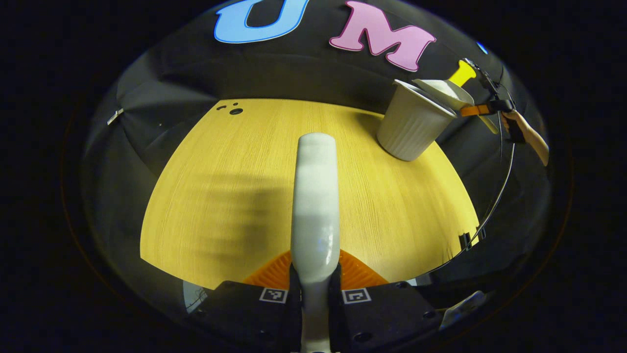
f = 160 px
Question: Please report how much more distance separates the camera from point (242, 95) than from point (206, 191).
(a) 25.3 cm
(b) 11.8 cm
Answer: a

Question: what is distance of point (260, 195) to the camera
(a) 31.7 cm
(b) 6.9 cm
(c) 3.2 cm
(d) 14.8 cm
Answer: a

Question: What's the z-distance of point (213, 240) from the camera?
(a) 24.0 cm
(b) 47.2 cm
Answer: a

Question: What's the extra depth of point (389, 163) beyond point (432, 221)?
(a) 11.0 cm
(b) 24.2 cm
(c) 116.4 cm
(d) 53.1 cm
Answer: a

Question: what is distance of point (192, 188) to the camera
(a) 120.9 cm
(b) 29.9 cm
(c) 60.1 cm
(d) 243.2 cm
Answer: b

